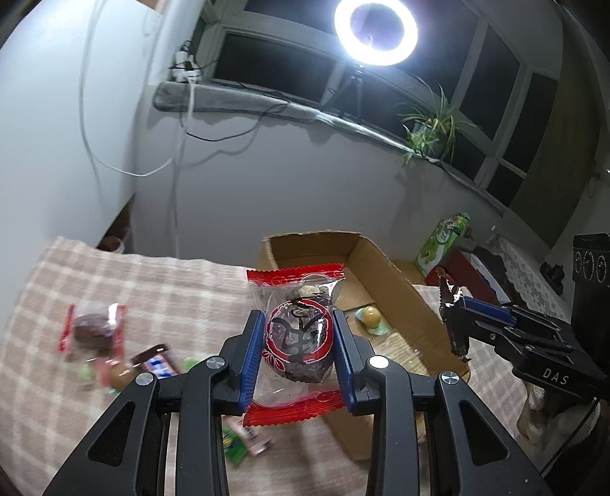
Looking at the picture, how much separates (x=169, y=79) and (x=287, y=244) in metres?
0.658

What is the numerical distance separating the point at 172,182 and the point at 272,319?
644 millimetres

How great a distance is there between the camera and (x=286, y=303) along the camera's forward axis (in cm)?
11.6

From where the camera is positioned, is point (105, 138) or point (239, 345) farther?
point (105, 138)

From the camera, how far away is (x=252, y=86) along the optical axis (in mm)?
1105

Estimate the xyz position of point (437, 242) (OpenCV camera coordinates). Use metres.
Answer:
(0.564, -0.028, 0.914)

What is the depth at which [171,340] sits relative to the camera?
0.654 feet

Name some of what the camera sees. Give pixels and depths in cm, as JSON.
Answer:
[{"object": "soft cake packet", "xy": [300, 339], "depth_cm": 10.3}]

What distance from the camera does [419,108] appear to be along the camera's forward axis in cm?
130.5

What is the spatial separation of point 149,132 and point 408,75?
1.501 metres

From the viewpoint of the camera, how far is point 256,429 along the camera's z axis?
160 millimetres

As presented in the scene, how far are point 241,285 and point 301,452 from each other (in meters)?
0.204

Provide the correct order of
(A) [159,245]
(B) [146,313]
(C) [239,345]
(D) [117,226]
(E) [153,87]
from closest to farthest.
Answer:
1. (C) [239,345]
2. (B) [146,313]
3. (E) [153,87]
4. (D) [117,226]
5. (A) [159,245]

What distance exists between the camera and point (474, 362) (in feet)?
0.995

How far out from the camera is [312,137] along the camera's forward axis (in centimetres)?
61.1

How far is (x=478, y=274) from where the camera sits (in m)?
0.754

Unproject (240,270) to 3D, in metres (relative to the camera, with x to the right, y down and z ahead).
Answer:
(-0.086, 0.030, 0.313)

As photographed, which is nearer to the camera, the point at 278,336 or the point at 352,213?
the point at 278,336
